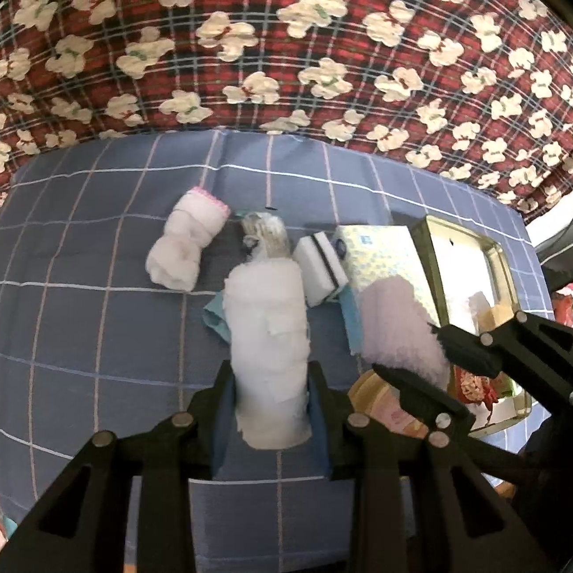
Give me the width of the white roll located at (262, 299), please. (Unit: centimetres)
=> 3 centimetres
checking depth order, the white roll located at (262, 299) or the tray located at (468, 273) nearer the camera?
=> the white roll
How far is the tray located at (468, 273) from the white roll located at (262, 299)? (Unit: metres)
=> 0.39 metres
